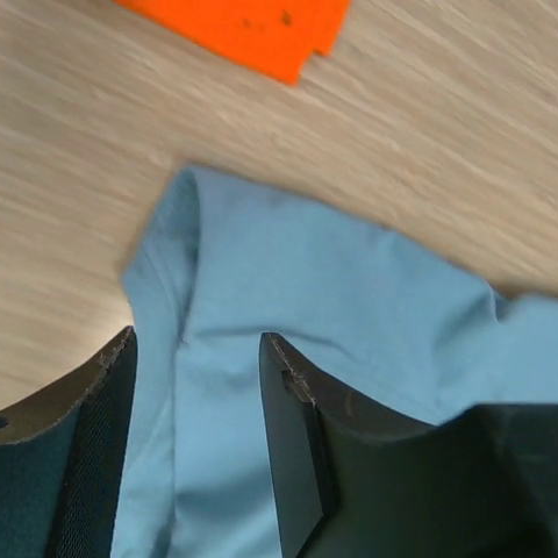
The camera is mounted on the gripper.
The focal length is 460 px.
lateral offset of the cloth seen at (240, 258) from the gripper fingers in cm? right by 2.0
In the approach direction, what's the distance between the fingertips and the cloth seen at (240, 258) in cm? Leave out the unit. 9.2
